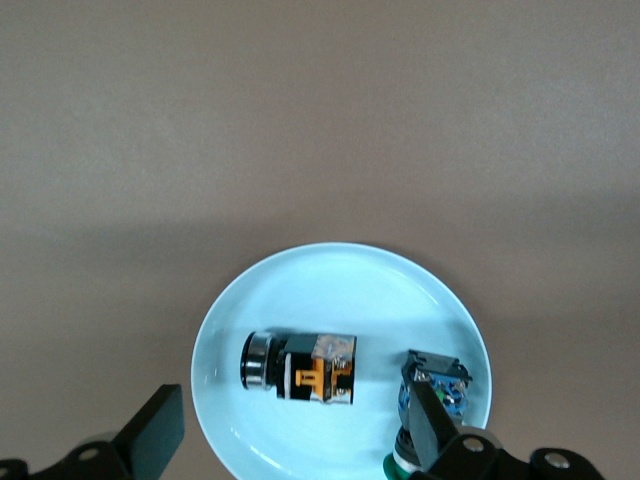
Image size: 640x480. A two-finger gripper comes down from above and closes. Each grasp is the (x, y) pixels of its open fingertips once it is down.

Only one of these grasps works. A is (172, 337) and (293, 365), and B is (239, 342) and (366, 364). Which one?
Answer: B

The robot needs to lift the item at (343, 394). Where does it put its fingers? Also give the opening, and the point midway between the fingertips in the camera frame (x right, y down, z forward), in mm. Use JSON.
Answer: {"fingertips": [[239, 347], [365, 363]], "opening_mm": 79, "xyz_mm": [-13, 69, 240]}

